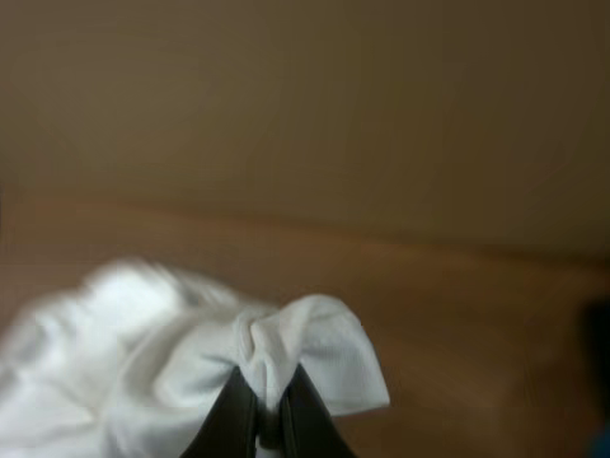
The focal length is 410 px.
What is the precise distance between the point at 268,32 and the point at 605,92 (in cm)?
20.6

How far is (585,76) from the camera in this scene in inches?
9.54

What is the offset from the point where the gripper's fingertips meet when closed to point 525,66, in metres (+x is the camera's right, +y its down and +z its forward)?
(0.134, -0.129, 0.152)

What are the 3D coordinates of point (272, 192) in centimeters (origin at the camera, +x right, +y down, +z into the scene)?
(-3.6, -4.0, 45.1)

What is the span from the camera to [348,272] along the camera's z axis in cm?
41.8

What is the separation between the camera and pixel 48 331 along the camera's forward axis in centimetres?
44.6

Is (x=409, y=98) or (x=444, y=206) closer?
(x=409, y=98)

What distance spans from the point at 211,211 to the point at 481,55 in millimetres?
340

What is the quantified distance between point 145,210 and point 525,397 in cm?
45.0

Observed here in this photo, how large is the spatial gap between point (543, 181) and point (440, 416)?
7.95 inches

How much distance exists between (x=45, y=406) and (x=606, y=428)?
19.46 inches

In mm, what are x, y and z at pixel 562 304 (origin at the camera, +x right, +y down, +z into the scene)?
(218, 64, 364)

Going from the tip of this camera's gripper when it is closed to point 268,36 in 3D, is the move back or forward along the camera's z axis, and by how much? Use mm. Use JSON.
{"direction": "forward", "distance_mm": 183}

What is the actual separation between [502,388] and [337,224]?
0.699 ft

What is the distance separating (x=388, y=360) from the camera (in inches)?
14.40

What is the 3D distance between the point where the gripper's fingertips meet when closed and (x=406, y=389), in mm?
289

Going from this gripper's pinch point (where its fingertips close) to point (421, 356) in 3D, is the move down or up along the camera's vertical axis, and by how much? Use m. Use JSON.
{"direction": "down", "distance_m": 0.075}

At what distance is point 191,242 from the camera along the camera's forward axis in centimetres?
47.9

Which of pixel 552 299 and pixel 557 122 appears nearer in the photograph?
pixel 557 122

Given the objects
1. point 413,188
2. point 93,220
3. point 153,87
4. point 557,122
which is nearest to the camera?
point 557,122

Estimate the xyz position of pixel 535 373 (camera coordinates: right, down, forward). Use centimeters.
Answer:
(18.3, 11.5, 34.0)

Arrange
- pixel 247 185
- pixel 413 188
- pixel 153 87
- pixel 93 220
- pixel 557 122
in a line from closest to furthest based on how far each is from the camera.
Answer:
pixel 557 122, pixel 153 87, pixel 413 188, pixel 247 185, pixel 93 220

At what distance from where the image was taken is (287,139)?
1.216ft

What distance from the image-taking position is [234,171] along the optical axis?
43.5cm

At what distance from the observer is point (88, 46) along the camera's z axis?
12.96 inches

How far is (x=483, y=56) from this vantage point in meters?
0.248

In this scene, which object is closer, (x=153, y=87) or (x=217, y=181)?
(x=153, y=87)
